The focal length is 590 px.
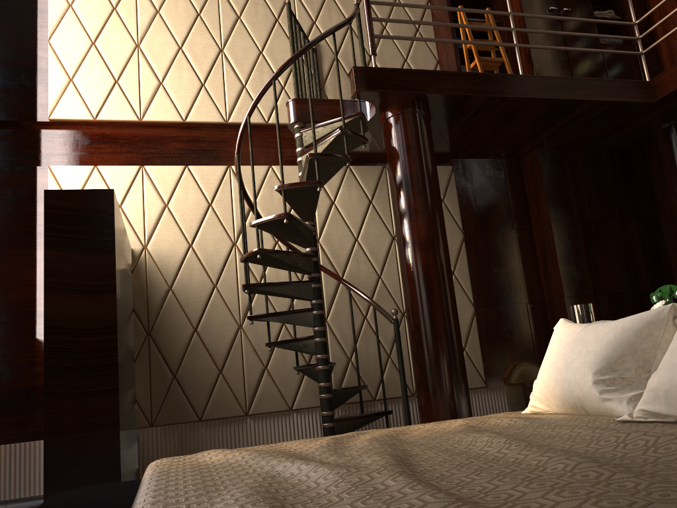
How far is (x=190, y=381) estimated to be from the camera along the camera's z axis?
12.6ft

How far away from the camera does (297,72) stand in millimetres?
3951

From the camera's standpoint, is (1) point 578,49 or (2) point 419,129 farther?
(1) point 578,49

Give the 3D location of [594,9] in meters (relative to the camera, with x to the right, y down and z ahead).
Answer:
(2.30, -2.20, 5.27)

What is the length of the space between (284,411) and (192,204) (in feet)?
5.16

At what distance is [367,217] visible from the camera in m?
4.46

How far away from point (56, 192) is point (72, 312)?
1.87 feet

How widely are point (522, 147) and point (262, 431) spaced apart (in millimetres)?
2943

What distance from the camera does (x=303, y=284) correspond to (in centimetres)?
361

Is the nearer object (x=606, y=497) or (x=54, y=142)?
(x=606, y=497)

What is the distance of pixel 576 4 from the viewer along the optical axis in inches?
194

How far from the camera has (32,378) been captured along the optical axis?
365 cm

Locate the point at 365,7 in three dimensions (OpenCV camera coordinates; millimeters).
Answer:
(168, -1543, 3674)

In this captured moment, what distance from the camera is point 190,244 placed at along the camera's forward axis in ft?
13.4

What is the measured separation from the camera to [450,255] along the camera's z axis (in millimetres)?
4569

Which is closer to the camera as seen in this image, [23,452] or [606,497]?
[606,497]

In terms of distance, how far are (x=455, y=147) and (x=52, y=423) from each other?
3.33m

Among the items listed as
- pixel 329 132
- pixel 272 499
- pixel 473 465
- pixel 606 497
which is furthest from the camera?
pixel 329 132

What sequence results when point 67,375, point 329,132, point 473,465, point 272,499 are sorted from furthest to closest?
1. point 329,132
2. point 67,375
3. point 473,465
4. point 272,499

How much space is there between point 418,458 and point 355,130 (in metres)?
2.90

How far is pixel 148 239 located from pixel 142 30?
5.21ft

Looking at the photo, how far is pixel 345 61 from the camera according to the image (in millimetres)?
4716

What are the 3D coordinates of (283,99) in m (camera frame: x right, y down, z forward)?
(-0.42, -1.18, 4.49)
